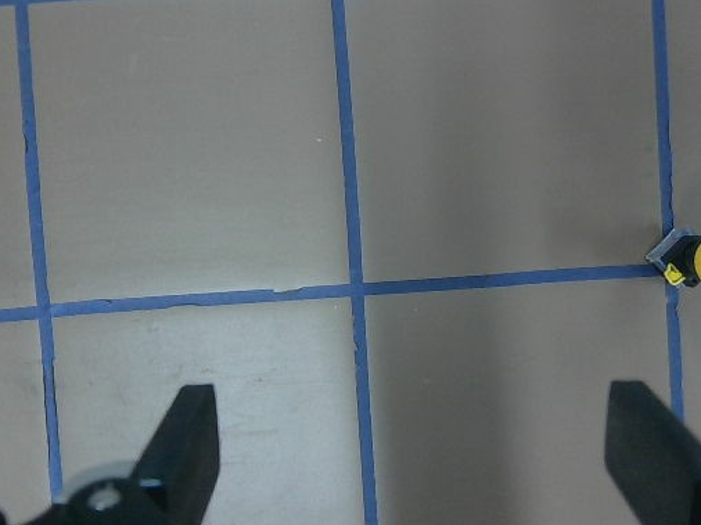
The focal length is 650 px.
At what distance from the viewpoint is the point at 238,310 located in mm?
499

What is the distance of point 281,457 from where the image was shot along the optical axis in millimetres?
506

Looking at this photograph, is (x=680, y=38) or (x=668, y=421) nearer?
(x=668, y=421)

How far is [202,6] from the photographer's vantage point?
48.6 cm

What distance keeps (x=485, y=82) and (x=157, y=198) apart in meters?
0.265

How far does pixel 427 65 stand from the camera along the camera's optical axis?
48.6cm

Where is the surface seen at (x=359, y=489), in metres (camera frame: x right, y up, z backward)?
(0.007, -0.175, -0.506)

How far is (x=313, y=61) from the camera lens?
48.7 cm

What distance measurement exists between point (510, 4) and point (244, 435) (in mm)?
387

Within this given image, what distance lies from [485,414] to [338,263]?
16.2cm

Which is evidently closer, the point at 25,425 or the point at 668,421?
the point at 668,421

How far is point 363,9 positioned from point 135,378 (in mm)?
332

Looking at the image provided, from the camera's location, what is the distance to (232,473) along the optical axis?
1.664 feet

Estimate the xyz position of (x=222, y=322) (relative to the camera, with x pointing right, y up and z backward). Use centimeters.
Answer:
(-9.8, -4.5, -50.0)

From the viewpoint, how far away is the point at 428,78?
0.486 meters

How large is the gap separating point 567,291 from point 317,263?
192 mm

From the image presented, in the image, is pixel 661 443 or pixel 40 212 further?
pixel 40 212

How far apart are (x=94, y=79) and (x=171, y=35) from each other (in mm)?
67

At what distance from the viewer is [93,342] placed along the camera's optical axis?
503mm

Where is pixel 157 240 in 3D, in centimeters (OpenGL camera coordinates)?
(-14.7, 1.7, -49.7)

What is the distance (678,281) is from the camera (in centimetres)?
45.7
